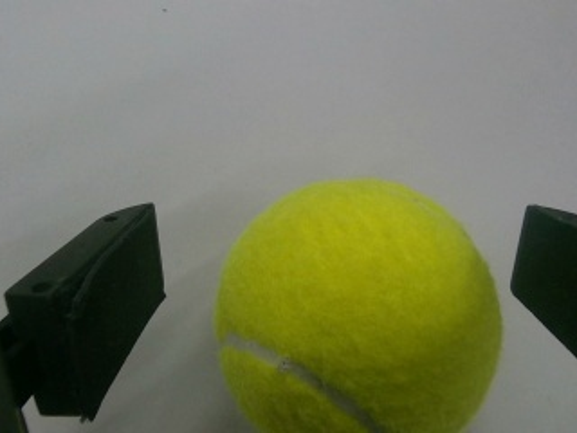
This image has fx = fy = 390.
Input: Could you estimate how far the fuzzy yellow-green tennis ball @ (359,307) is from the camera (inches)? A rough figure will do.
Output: Roughly 3 in.
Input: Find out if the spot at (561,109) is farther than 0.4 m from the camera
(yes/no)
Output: No.
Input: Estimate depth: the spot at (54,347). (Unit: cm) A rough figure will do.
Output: Roughly 6 cm.
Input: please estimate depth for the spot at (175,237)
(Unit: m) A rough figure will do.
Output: Roughly 0.13 m.
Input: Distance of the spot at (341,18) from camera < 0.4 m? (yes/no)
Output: Yes.
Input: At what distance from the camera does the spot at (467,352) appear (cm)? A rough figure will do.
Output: Roughly 7 cm.
